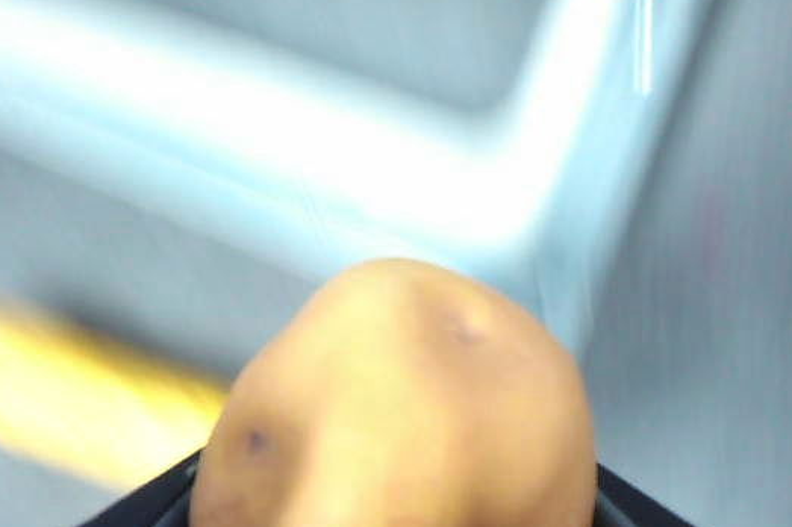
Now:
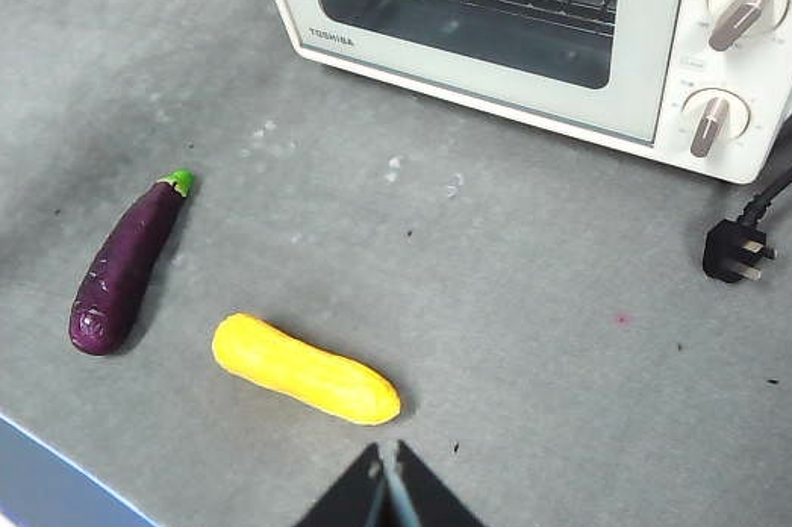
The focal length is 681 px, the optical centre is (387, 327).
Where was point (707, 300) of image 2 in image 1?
out of view
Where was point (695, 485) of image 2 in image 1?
out of view
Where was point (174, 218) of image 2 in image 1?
out of view
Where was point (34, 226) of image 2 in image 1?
out of view
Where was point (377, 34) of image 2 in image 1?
out of view
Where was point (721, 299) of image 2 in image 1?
out of view
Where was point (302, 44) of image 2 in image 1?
out of view
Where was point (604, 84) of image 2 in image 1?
out of view
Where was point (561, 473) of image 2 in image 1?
out of view
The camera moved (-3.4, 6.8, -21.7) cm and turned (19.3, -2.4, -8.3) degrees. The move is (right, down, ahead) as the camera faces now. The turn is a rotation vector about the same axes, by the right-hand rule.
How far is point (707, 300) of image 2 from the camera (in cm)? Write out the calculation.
In image 1: out of view, so can't triangulate
Depth by eye ≈ 42.4 cm
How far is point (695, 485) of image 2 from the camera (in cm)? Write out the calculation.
In image 1: out of view, so can't triangulate
Depth by eye ≈ 37.6 cm
